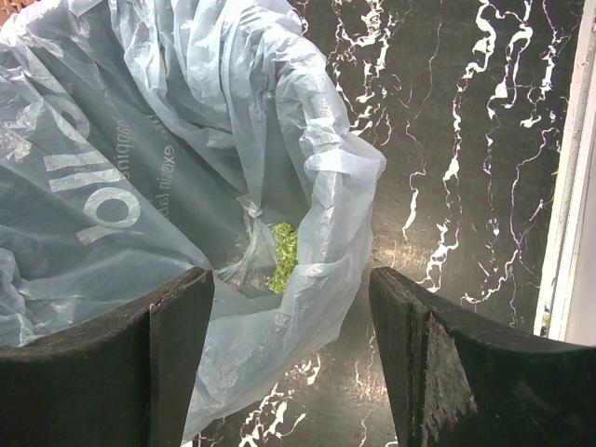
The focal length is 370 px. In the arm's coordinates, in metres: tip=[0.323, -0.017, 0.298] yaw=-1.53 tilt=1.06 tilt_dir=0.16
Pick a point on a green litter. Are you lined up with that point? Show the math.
Green litter: at (286, 235)
Where the gripper would land if lowered vertically: (286, 270)
Gap right in the image ≈ -0.053 m
Gap up in the image ≈ 0.054 m
Image right, in the arm's axes = (cos(yaw), sin(yaw)) = (cos(-1.53), sin(-1.53)) = (0.041, -0.999)
Image up, in the arm's axes = (-sin(yaw), cos(yaw)) = (0.999, 0.041)
Move = gap right × image right + gap up × image up = -0.053 × (0.041, -0.999) + 0.054 × (0.999, 0.041) = (0.052, 0.055) m
New position = tip + move = (0.323, -0.017) + (0.052, 0.055) = (0.375, 0.038) m
Distance to move = √(0.052² + 0.055²) = 0.076 m
Lined up (within 0.02 m)? 0.076 ≥ 0.02, so no
